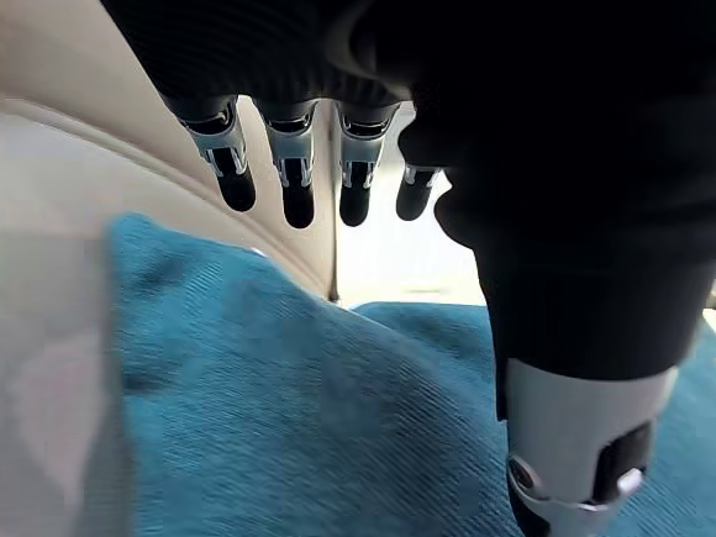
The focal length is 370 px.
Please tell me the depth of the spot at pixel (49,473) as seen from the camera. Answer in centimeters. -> Roughly 10.6 cm
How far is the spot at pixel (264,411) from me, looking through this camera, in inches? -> Roughly 4.7 in
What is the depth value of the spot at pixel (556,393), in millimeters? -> Roughly 66 mm
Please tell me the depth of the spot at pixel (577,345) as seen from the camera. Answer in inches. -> Roughly 2.4 in
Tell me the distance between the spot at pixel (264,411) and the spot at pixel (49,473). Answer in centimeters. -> Roughly 5.9 cm
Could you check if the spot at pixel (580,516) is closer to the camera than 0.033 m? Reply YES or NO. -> NO
